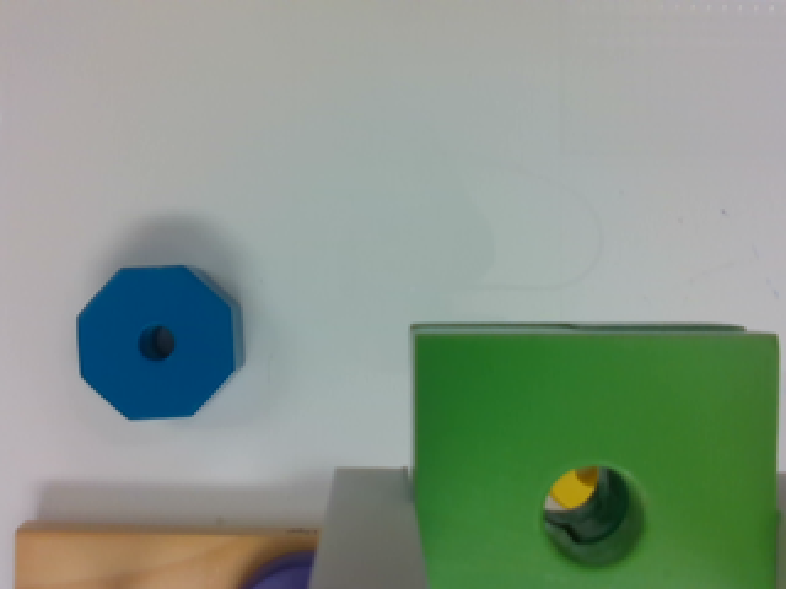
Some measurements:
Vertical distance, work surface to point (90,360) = 2.7 cm
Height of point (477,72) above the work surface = 0.0 cm
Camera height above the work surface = 37.8 cm
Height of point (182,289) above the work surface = 2.7 cm
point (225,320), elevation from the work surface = 2.7 cm
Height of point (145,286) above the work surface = 2.7 cm
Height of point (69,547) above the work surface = 2.0 cm
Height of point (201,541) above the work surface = 2.2 cm
